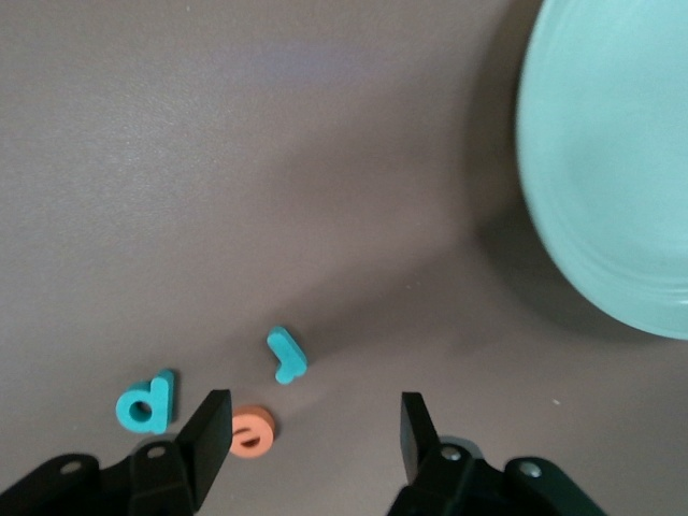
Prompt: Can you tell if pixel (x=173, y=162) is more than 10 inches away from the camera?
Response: no

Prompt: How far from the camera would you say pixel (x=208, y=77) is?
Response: 6.7 inches

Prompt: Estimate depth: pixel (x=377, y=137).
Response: 7.1 inches

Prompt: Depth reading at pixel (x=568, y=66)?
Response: 6.7 inches

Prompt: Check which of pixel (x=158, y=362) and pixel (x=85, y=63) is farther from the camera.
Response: pixel (x=158, y=362)

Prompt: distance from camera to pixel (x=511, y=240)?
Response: 7.7 inches

